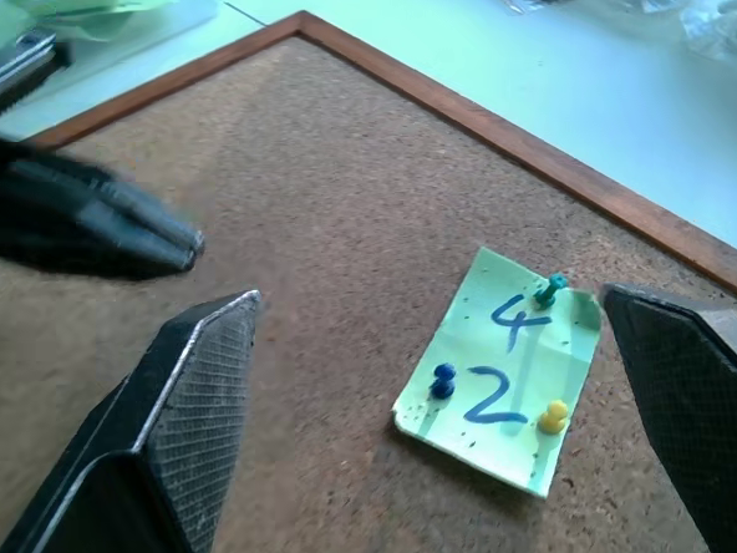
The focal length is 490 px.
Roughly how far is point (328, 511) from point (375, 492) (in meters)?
0.015

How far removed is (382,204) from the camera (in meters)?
0.214

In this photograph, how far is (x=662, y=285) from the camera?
18.1 cm

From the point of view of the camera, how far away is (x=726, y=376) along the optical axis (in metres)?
0.067

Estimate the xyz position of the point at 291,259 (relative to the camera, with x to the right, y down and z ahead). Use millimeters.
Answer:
(-31, -7, 199)

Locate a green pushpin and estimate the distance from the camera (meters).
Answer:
(553, 288), 0.173 meters

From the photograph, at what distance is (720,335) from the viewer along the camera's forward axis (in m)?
0.069

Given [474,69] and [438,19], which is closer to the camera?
[474,69]

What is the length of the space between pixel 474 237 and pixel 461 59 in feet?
0.491

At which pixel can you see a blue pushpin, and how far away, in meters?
(442,380), 0.158 meters

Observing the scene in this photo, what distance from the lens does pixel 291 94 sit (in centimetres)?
26.7

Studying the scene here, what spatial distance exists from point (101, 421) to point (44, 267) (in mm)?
110

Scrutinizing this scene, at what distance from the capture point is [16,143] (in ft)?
0.463

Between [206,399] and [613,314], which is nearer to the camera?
[206,399]

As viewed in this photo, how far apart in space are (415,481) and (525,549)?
0.035m

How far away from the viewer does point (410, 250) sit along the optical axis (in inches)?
7.80

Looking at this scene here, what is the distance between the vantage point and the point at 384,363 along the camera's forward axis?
17.0 cm

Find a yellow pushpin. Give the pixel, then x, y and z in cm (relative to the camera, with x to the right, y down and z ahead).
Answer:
(553, 415), at (5.7, 4.3, 15.0)

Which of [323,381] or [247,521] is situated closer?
[247,521]

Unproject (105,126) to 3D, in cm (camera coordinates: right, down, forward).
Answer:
(-14.0, -8.0, 25.9)
